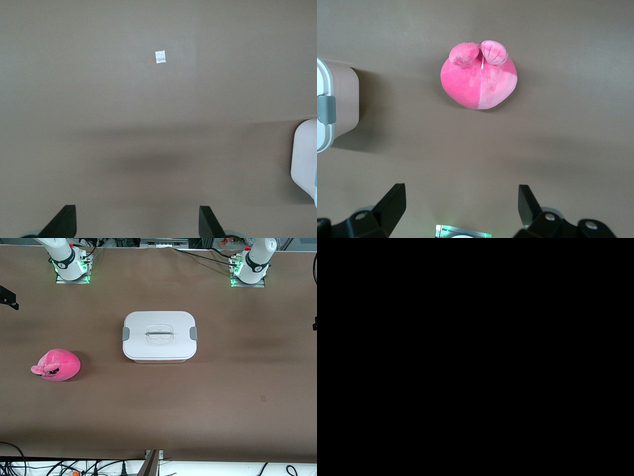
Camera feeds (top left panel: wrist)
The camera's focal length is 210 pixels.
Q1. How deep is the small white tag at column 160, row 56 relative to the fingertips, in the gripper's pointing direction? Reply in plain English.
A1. The approach depth from the fingertips to the small white tag at column 160, row 56 is about 38.3 centimetres.

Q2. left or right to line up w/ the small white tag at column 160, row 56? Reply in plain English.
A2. Measured against the claw, the small white tag at column 160, row 56 lies right.

